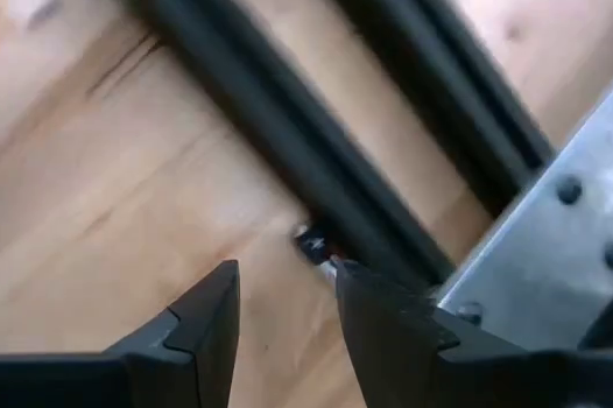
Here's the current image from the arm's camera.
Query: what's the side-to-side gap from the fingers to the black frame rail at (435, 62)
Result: Roughly 4.4 centimeters right.
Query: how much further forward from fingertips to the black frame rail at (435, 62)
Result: Approx. 3.0 centimeters.
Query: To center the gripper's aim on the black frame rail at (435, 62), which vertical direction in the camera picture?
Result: That's a move up.
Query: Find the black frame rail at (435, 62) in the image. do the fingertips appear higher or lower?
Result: The fingertips are lower in the image.
